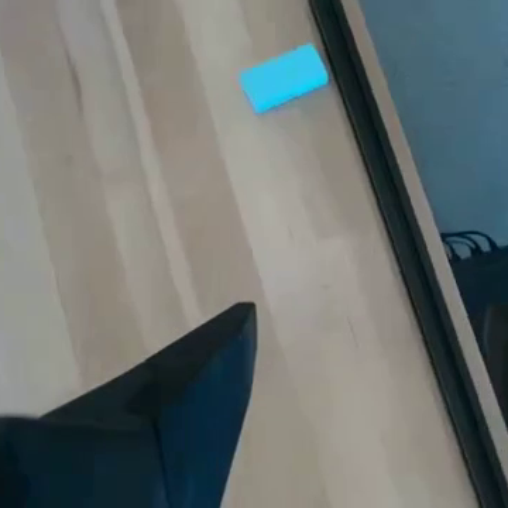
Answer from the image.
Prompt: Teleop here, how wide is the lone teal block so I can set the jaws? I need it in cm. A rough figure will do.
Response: Roughly 3 cm.

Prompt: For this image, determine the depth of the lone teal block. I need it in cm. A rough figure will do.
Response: Roughly 34 cm.

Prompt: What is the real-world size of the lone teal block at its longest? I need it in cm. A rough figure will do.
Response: Roughly 6 cm.

